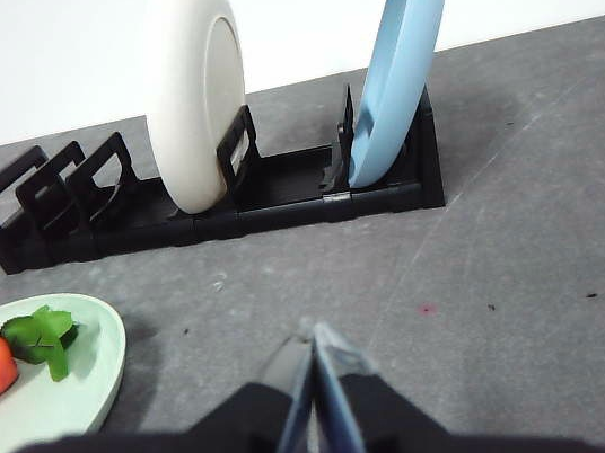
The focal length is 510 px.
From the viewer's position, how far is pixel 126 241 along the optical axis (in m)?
0.443

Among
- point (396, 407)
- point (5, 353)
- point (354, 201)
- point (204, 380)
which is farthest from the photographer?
point (354, 201)

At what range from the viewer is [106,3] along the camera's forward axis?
29.03 inches

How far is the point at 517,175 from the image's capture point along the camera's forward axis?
1.299ft

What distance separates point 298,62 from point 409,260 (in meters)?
0.489

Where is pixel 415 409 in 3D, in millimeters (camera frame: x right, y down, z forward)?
(20, 32, 88)

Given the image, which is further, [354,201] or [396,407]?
[354,201]

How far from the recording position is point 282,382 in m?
0.096

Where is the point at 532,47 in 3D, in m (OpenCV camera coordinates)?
(0.282, -0.220, 0.627)

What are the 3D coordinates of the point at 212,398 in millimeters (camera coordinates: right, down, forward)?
(-50, 97, 286)

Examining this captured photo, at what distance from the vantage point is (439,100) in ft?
1.844

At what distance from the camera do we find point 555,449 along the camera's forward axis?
56 mm

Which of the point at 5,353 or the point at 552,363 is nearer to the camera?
the point at 552,363

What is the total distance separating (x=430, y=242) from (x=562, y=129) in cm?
18.6

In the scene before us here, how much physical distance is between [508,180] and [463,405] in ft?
0.692

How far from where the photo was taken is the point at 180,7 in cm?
33.5

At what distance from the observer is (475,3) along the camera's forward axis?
677 millimetres

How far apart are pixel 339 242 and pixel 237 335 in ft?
0.348

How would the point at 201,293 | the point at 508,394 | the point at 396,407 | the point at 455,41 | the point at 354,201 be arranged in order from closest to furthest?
1. the point at 396,407
2. the point at 508,394
3. the point at 201,293
4. the point at 354,201
5. the point at 455,41

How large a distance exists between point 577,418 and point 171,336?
0.241 metres

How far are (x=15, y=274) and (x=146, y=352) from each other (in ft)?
0.692

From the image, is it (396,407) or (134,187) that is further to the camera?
(134,187)

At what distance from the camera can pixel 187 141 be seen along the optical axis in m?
0.365
